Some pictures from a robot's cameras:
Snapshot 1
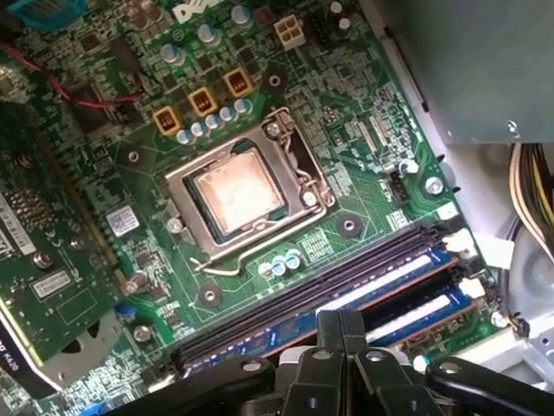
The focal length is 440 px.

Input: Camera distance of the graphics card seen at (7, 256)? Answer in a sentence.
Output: The graphics card seen at (7, 256) sits about 15.2 cm away.
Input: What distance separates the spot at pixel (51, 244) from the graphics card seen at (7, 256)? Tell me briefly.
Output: About 2.3 cm, straight-line.
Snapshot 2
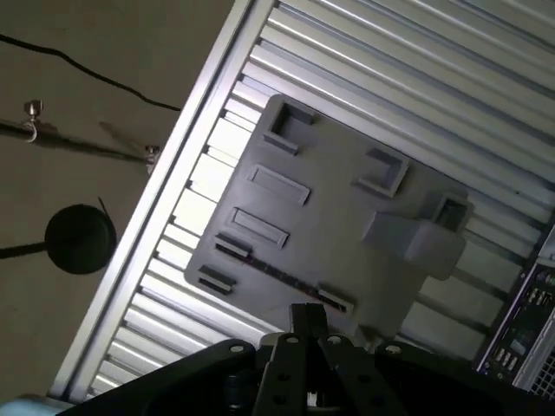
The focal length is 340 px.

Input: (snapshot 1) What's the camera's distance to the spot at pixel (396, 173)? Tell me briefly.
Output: Looks like 18.7 cm.
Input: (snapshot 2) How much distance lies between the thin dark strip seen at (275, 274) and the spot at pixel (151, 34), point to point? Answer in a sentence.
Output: My estimate is 109.7 cm.
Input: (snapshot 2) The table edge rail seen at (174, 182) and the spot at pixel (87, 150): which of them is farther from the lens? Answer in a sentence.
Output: The spot at pixel (87, 150) is more distant.
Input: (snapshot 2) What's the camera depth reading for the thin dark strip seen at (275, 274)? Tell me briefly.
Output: Estimated at 32.7 cm.
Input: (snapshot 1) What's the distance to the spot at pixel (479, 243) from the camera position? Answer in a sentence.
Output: The camera is 20.3 cm from the spot at pixel (479, 243).
